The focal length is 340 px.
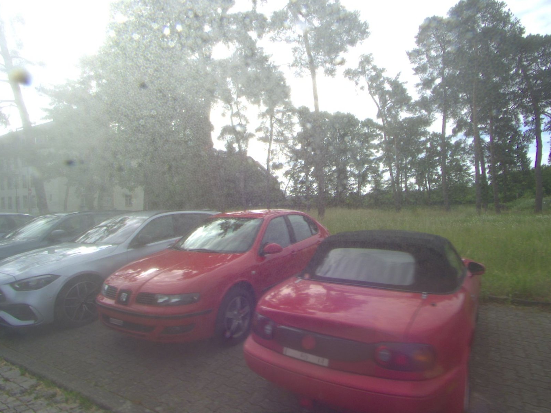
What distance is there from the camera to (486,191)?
42.4 metres

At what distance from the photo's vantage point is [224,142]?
543 inches

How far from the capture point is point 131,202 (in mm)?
65958

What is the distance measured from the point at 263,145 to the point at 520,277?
183ft

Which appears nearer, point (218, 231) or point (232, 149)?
point (218, 231)

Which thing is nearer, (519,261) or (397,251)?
(397,251)

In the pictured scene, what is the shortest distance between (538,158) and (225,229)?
4282 cm

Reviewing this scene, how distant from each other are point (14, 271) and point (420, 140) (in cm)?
5443

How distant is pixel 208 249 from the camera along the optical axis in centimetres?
462

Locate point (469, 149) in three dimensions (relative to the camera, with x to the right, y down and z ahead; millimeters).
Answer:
(27538, -7806, 47867)

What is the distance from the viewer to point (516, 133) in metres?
40.0

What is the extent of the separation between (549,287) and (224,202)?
1379 cm

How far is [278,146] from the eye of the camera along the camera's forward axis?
192 feet

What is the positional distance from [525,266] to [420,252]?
4797 millimetres

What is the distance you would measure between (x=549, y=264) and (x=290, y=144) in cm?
4996

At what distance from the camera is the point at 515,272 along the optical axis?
600 centimetres

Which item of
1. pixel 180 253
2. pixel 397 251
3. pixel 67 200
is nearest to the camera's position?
pixel 397 251

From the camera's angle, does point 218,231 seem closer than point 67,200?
Yes

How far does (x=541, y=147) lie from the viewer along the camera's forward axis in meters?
36.3

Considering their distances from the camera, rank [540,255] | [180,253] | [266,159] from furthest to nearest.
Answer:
[266,159] → [540,255] → [180,253]

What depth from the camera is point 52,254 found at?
15.4ft

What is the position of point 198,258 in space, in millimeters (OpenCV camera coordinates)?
(-922, 598, 4031)

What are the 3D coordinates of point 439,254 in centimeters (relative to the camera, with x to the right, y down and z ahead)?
(137, 38, 281)
